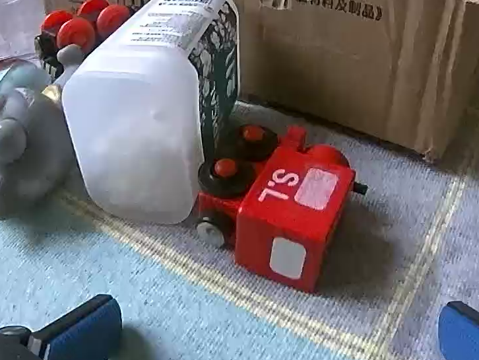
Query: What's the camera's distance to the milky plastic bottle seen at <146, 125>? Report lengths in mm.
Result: Around 152 mm
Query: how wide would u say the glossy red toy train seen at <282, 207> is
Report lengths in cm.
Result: Around 4.7 cm
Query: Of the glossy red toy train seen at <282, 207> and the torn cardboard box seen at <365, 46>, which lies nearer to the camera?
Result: The glossy red toy train
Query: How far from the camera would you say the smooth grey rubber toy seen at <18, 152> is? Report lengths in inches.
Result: Around 6.5 in
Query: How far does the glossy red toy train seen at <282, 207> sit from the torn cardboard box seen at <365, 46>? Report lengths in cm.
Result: Around 8.0 cm
